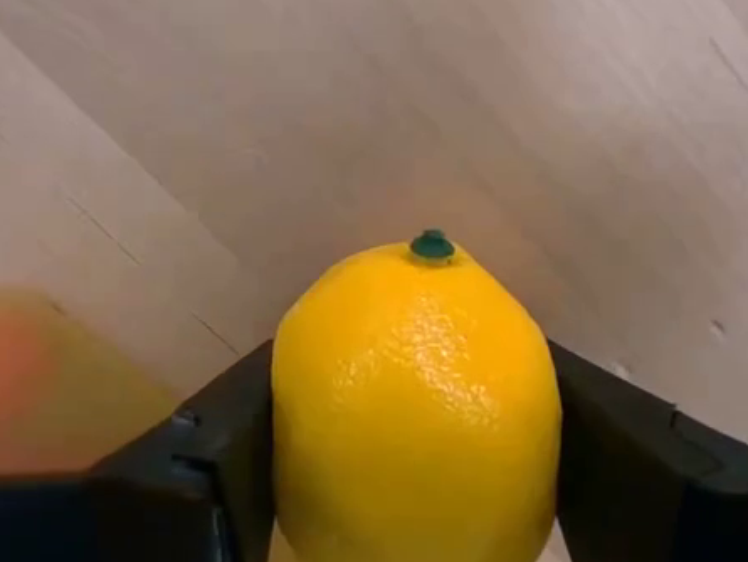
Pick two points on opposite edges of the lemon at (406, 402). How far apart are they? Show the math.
Physical size ≈ 4.2 cm
Edge pixels: (274, 402), (558, 402)
Size in pixels = 558 - 274 = 284 px
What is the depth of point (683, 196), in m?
0.10
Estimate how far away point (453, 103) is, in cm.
10.1
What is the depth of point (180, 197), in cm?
11.7
